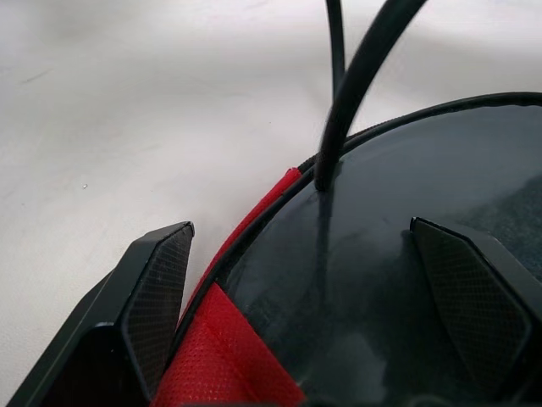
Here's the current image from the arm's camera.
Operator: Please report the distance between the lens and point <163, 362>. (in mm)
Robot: ~74 mm.
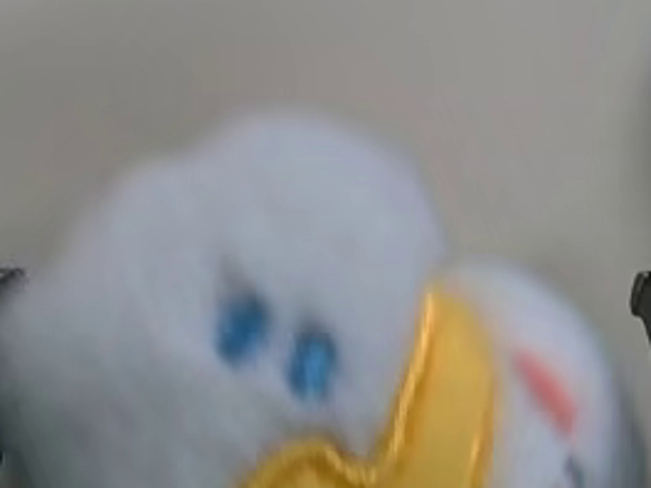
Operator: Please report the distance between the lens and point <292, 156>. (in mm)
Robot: ~94 mm.
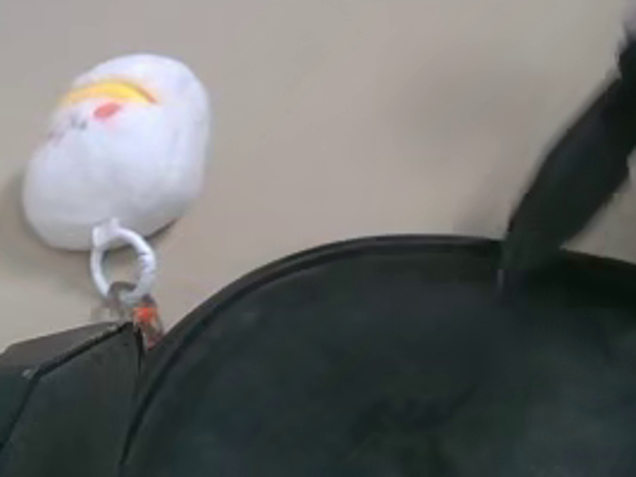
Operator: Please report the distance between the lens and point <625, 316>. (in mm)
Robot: ~258 mm.
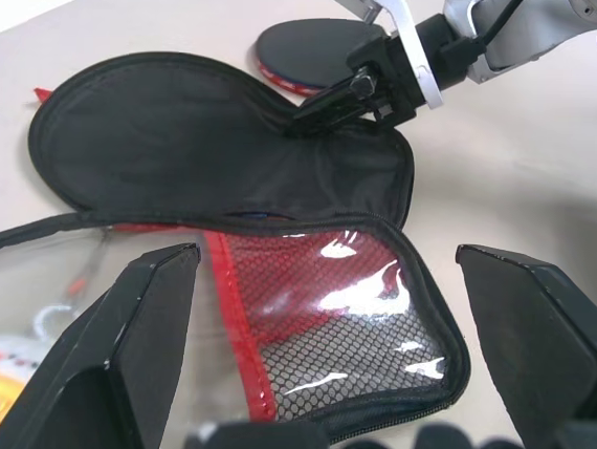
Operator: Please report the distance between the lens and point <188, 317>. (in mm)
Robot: ~97 mm.
